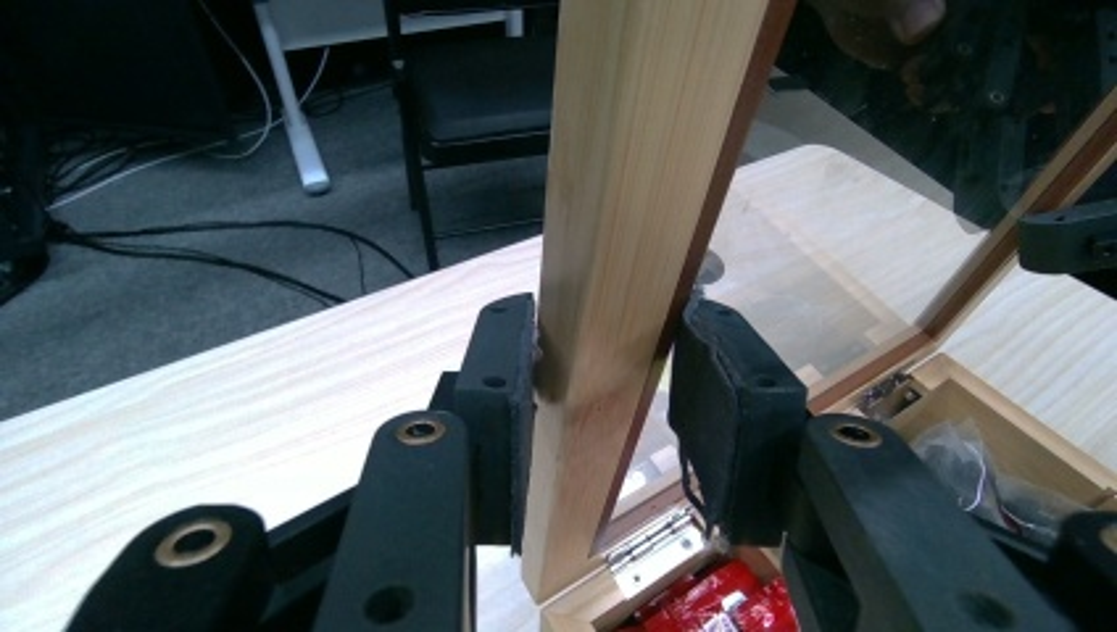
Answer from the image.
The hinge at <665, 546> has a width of 1.6 cm.
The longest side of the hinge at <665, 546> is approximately 3.6 cm.
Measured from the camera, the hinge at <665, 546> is 20.7 cm away.
